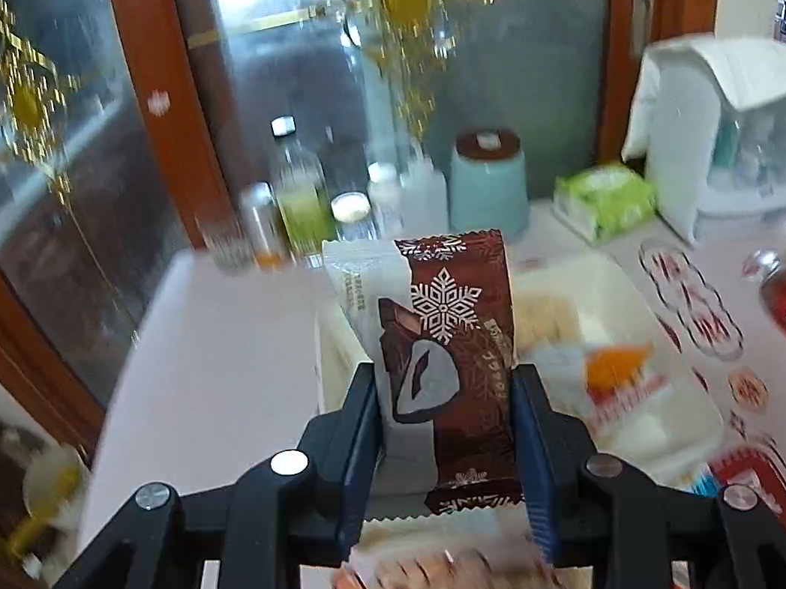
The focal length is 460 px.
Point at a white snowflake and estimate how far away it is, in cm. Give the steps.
Position in the image: (443, 303)
Edge pixels: (422, 319), (473, 286)
Span in the image = √((473 − 422)² + (319 − 286)²) = 61 px
Physical span ≈ 1.7 cm
Distance from the camera = focal length × physical span ÷ span in the image = 460 × 1.7 ÷ 61 = 12.8 cm
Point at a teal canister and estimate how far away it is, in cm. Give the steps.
Position in the image: (489, 195)
Edge pixels: (450, 186), (526, 184)
Span in the image = √((526 − 450)² + (186 − 184)²) = 76 px
Physical span ≈ 10.3 cm
Distance from the camera = focal length × physical span ÷ span in the image = 460 × 10.3 ÷ 76 = 62.3 cm
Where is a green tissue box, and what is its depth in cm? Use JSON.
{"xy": [601, 202], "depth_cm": 60.5}
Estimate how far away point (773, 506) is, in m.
0.31
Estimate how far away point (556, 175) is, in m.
0.75
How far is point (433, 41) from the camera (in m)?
0.57
